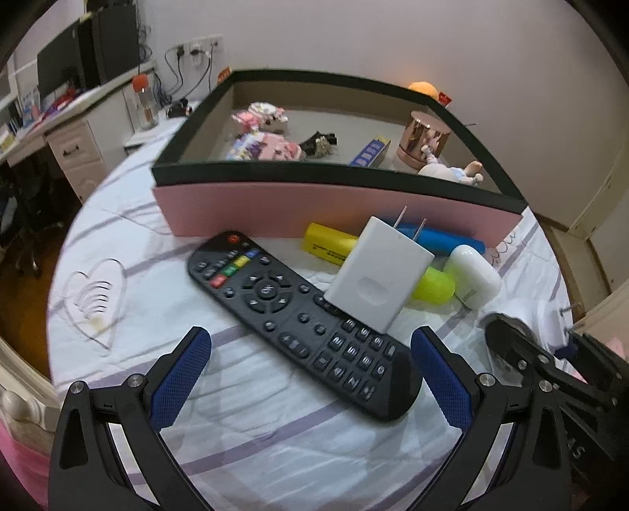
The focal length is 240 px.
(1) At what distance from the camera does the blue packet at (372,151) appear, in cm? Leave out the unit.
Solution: 19.6
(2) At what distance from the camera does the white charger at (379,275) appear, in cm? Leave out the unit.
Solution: 11.8
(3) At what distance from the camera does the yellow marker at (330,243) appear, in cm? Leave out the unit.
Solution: 14.7
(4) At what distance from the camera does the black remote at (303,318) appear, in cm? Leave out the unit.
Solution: 12.0
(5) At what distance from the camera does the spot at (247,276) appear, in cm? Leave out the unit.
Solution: 13.2
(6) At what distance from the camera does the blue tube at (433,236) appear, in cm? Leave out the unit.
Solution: 14.6
